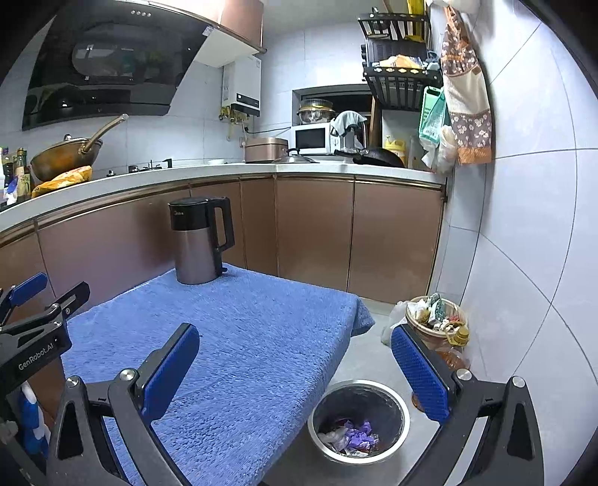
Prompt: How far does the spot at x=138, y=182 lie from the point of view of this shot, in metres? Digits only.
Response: 0.540

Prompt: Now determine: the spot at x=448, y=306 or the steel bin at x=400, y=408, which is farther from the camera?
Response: spot at x=448, y=306

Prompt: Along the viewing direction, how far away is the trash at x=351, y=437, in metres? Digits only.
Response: 0.478

